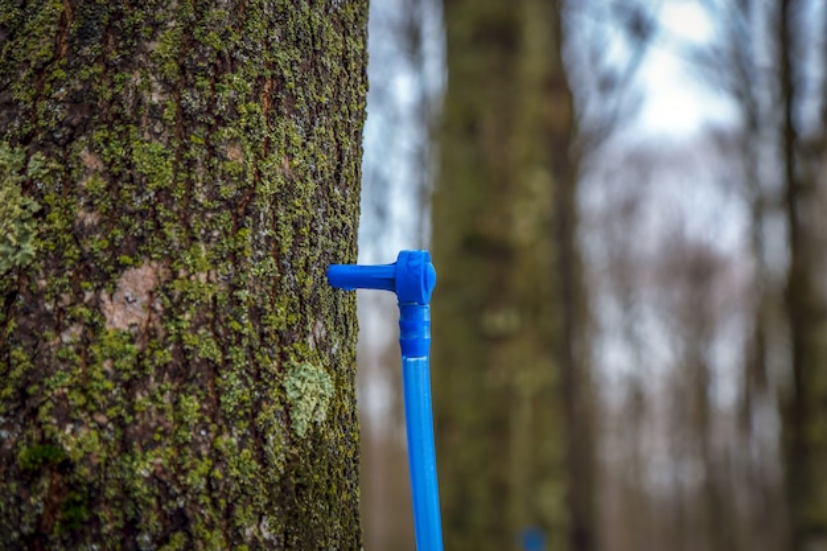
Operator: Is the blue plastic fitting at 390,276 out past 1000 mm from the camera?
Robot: no
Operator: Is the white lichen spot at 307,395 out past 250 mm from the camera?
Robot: yes
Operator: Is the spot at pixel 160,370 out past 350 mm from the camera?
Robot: yes
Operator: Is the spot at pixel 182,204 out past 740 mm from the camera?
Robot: no
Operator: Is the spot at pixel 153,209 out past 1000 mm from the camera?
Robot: no
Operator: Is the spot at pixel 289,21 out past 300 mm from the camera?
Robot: yes
